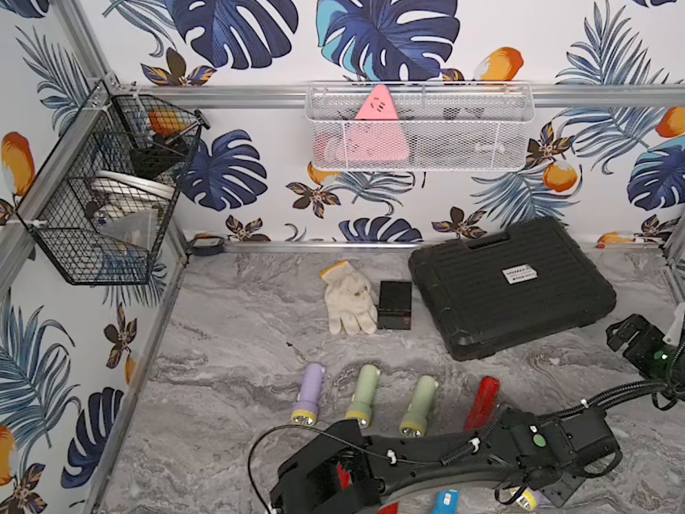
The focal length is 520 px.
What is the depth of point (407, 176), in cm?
113.2
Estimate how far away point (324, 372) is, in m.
1.000
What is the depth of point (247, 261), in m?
1.217
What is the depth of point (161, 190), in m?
0.839
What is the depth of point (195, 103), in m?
0.954
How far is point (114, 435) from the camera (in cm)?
99.5
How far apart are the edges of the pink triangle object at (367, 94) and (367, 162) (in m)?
0.117
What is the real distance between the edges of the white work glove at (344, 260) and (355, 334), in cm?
19.2
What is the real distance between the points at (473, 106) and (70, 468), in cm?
94.4
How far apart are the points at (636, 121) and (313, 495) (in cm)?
93.3
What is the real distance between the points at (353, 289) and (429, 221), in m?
0.256
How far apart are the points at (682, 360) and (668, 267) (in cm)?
66.2
